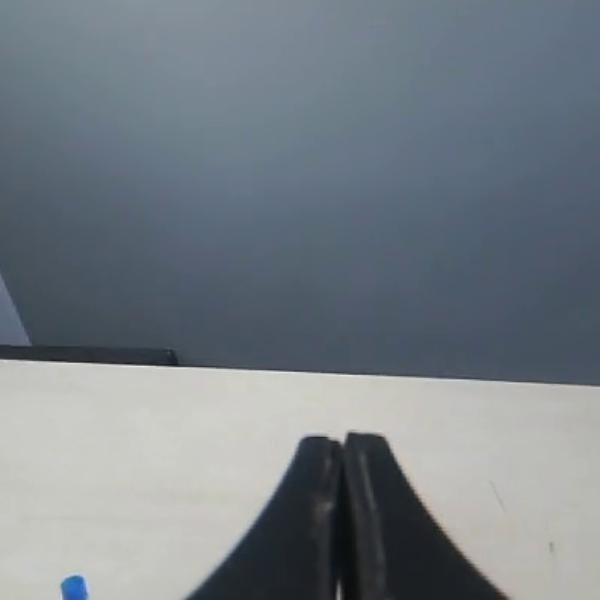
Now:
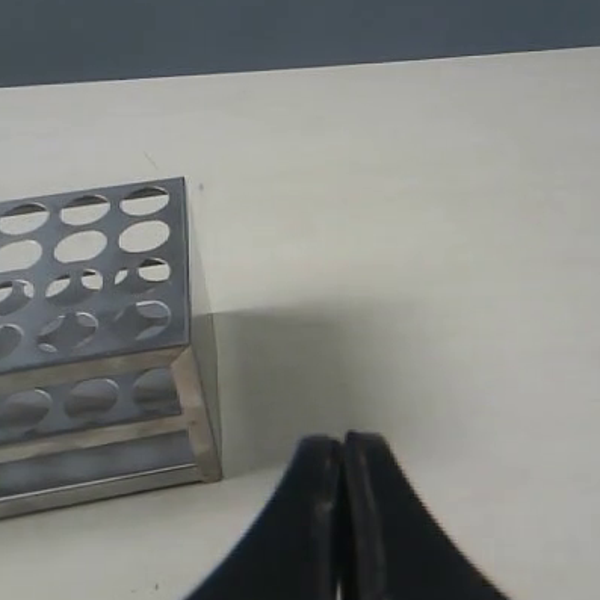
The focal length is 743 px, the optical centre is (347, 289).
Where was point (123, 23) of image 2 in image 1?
[451, 288]
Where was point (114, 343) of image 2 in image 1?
out of view
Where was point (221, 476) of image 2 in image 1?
out of view
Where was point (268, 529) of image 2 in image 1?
on the gripper
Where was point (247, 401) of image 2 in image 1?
out of view
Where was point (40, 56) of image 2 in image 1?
[373, 308]
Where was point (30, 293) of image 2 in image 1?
out of view
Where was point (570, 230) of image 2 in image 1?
out of view
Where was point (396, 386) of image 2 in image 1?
out of view
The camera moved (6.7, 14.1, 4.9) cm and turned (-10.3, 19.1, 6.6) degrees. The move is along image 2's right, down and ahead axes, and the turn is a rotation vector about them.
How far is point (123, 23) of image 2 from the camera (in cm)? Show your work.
Match in image 1: (451, 288)
Lens distortion: small
With the camera's turn undone = (451, 288) rotated by (10.3, -19.1, -6.6) degrees = (191, 154)
Parallax in y = 154 − 23 = 131 px
Pixels from centre = 154 − 289 = -135 px
Depth = (focal length × move down − pixels from centre × move ahead) / parallax = (743 × 14.1 − (-135) × 4.9) / 131 = (10476.3 − (-661.5)) / 131 = 11137.8 / 131 = 85.0 cm
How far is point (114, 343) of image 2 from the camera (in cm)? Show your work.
Match in image 1: out of view, so can't triangulate
Estimated depth ≈ 26.2 cm
